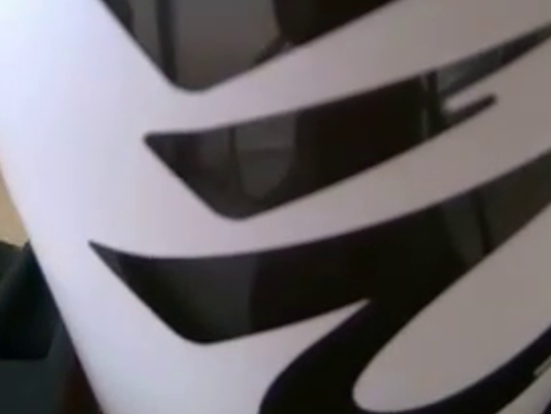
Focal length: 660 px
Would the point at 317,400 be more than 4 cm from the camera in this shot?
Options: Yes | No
Yes
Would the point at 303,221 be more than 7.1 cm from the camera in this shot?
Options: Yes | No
No
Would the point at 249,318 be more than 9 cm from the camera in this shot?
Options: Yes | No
No
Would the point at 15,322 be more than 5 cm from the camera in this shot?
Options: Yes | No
Yes
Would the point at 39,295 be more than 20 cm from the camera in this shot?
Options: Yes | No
No
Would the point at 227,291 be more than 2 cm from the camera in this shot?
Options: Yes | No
Yes
